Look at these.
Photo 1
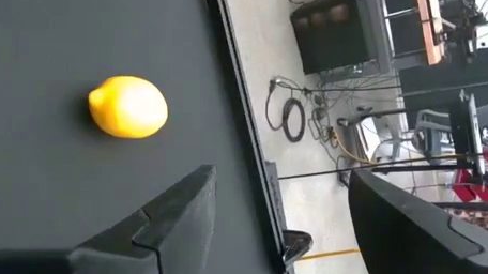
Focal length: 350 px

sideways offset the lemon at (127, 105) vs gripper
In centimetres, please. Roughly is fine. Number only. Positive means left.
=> +11
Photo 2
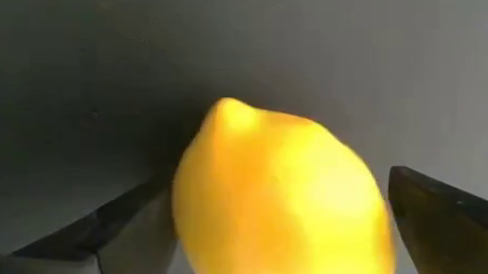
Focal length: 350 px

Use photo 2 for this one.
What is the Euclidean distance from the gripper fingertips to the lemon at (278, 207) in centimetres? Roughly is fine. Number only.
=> 3
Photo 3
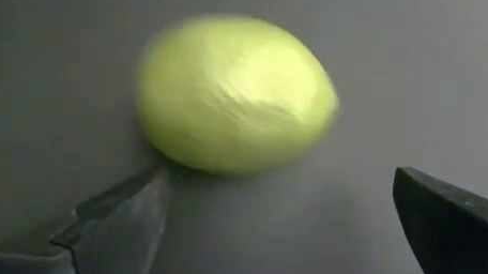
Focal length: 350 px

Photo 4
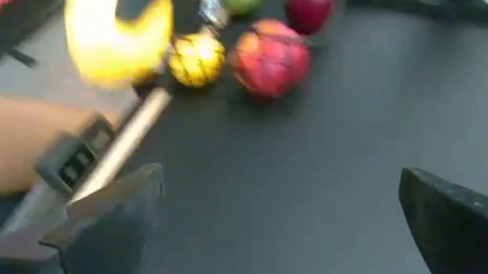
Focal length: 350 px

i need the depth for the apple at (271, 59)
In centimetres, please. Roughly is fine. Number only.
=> 39
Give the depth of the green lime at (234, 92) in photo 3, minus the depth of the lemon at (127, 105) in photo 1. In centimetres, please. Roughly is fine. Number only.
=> -19
